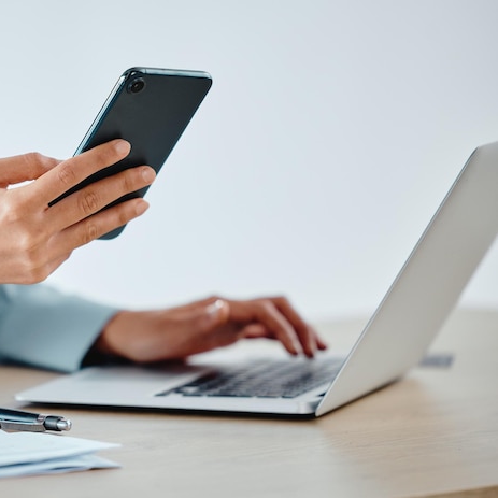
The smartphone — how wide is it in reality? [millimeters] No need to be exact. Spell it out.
Sixty-eight millimetres.
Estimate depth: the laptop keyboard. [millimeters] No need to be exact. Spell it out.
One thousand three hundred twenty millimetres.
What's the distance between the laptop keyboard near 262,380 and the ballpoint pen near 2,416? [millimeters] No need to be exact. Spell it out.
Three hundred thirteen millimetres.
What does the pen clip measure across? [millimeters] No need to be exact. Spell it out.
Six millimetres.
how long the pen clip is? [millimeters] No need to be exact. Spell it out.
Thirty-six millimetres.
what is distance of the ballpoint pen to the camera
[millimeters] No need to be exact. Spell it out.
One thousand one hundred one millimetres.
